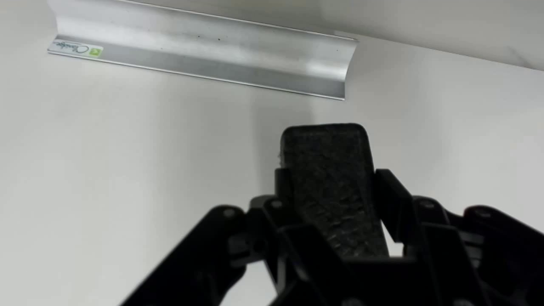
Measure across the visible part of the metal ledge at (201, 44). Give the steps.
True size ≈ 30.1 cm
Edges: (56, 21), (347, 68)
Size in the image = √((347 − 56)² + (68 − 21)²) = 295 px
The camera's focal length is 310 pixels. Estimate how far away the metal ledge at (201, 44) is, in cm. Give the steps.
Depth = focal length × true size / size in the image = 310 × 30.1 / 295 = 31.6 cm
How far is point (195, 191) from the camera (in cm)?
26.6
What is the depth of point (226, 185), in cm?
27.3
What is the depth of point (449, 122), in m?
0.342
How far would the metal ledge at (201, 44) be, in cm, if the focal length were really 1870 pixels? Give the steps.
Depth = focal length × true size / size in the image = 1870 × 30.1 / 295 = 190.8 cm
